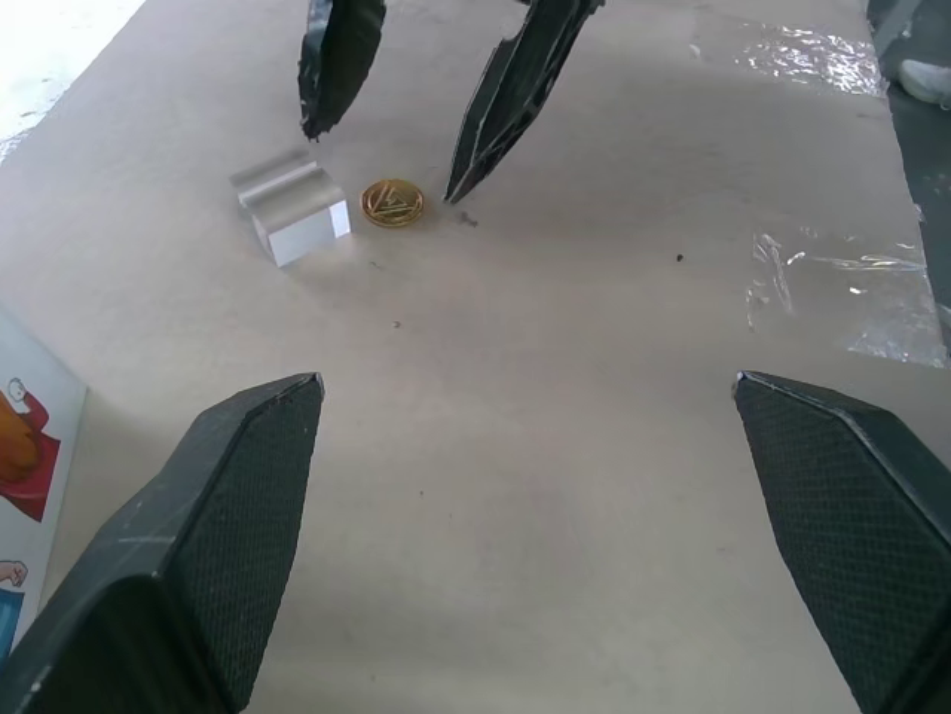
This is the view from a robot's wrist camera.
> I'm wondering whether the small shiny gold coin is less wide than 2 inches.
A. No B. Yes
B
